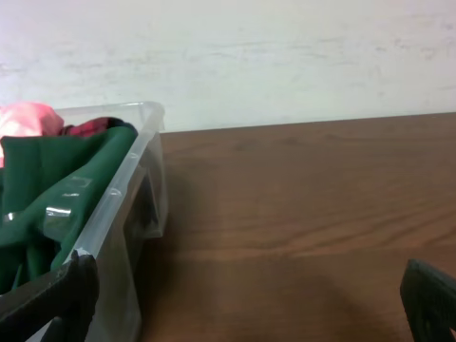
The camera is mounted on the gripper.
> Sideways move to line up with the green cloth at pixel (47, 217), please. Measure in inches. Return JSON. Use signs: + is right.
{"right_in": -4.8}
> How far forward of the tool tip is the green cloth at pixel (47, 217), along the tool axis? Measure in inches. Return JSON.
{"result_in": 3.2}
